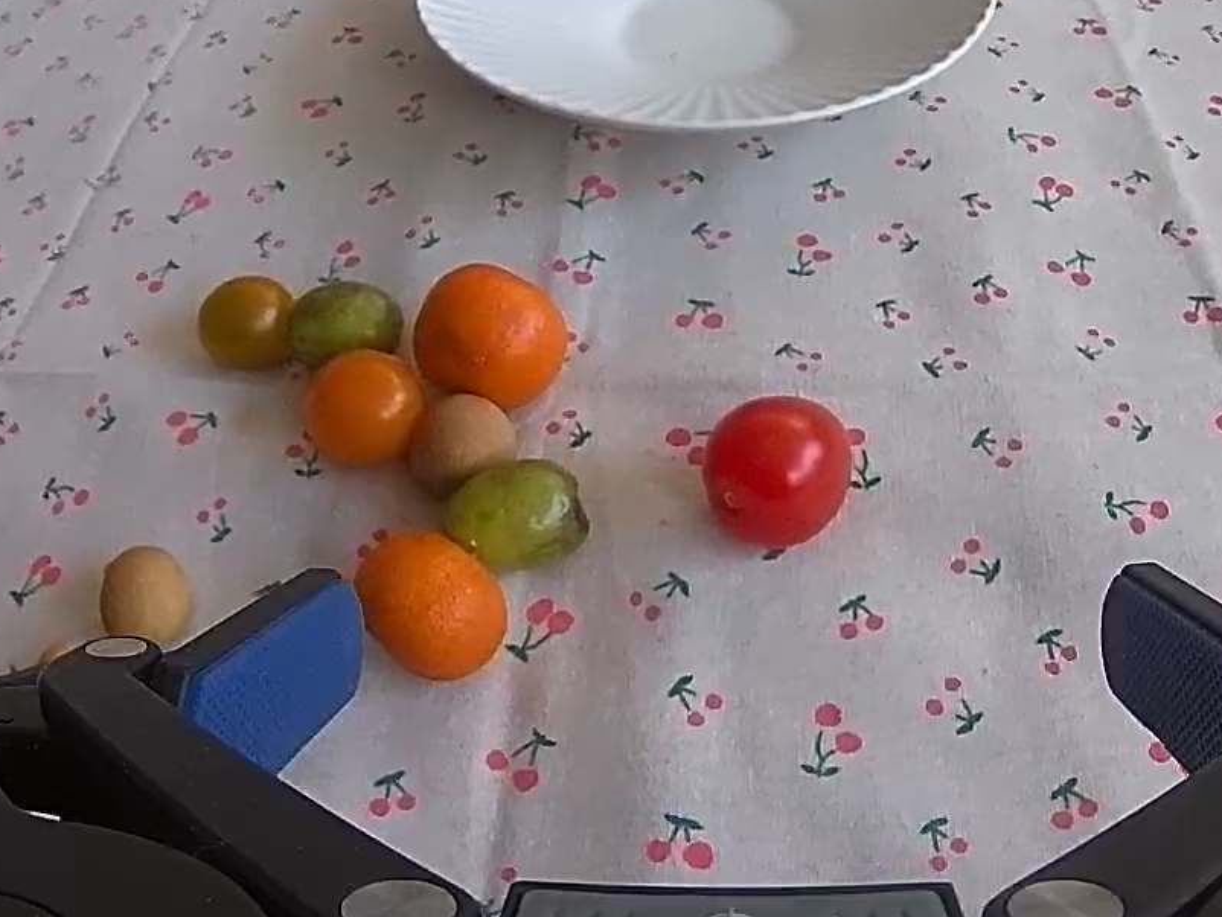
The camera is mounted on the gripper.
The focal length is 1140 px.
If some code reports x(the green fruit near (517,518)) < x(the red tomato near (779,457)) for this photo, which way across the image, right or left, does its x-axis run?
Right

If the green fruit near (517,518) is struck on the side facing away from the red tomato near (779,457), which way does it get knocked from the camera's view, right or left?
Right

